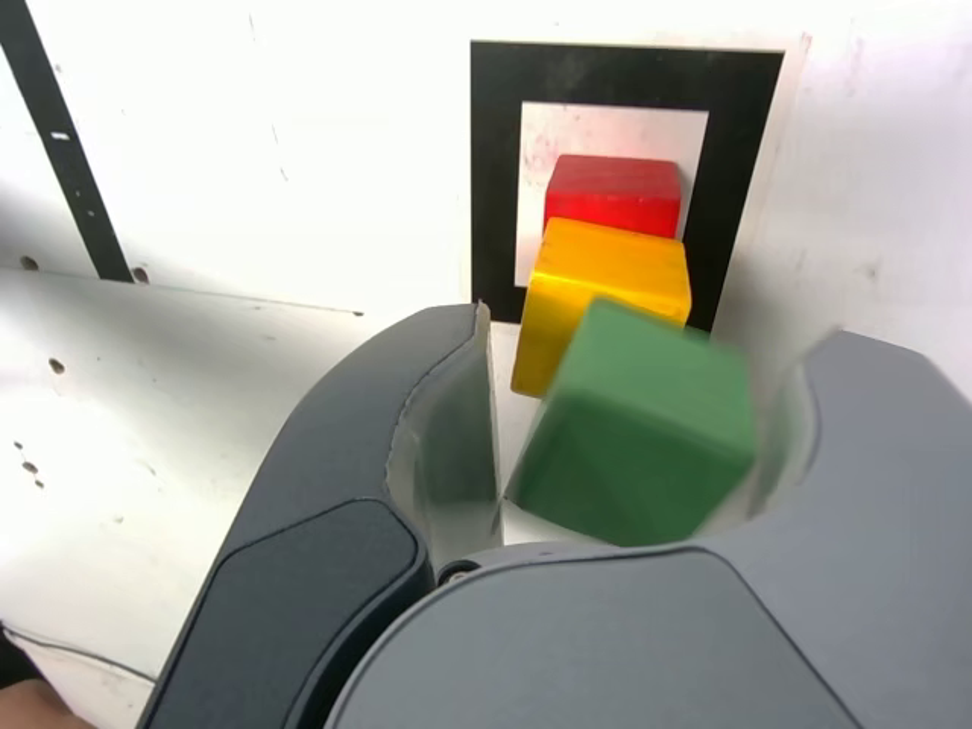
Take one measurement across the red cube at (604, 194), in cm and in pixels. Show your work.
Real size ≈ 3.9 cm
Opposite edges: (548, 191), (681, 200)
Size in the image = √((681 − 548)² + (200 − 191)²) = 133 px
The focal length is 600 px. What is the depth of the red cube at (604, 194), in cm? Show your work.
Distance = focal length × real size ÷ size in the image = 600 × 3.9 ÷ 133 = 17.6 cm
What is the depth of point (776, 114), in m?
0.19
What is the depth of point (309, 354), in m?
0.29
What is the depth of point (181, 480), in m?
0.37
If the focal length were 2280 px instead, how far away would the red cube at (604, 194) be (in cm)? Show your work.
Distance = focal length × real size ÷ size in the image = 2280 × 3.9 ÷ 133 = 66.9 cm
